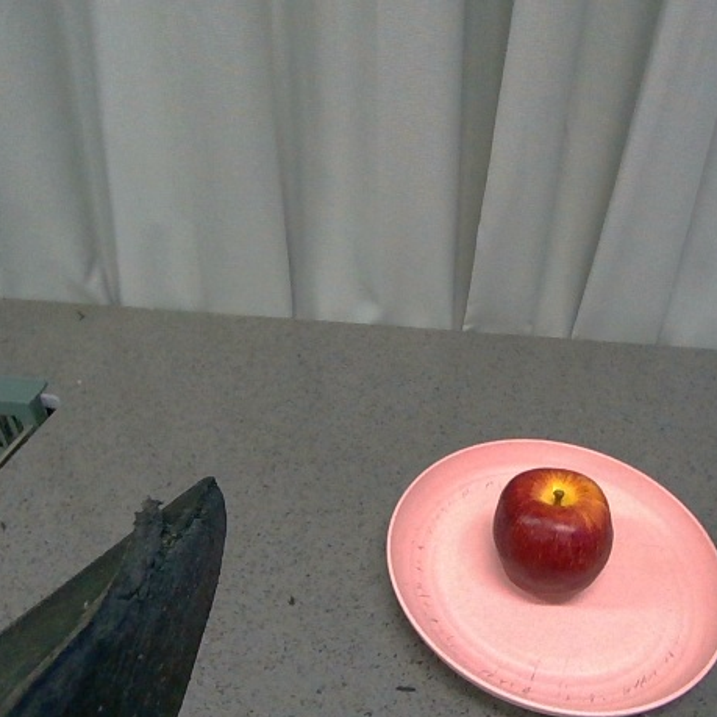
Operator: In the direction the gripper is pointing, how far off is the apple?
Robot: Estimated 205mm.
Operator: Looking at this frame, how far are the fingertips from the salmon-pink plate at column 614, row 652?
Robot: The salmon-pink plate at column 614, row 652 is 339mm away.
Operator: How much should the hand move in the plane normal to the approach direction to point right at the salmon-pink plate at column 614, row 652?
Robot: Move 111mm to the right and 271mm down.
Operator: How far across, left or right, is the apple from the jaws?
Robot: Something like 70mm to the right.
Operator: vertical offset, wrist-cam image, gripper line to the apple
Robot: 199mm down in the tool frame.
